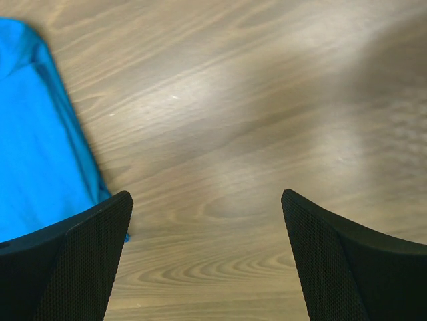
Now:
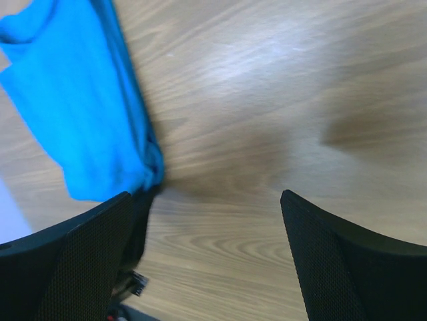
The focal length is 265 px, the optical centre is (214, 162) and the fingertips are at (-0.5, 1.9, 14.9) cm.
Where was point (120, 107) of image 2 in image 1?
[68, 159]
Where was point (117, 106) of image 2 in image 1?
[65, 158]
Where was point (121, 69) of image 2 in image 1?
[69, 126]
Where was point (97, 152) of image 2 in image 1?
[47, 207]
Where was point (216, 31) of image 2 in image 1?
[152, 96]
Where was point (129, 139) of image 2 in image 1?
[81, 188]
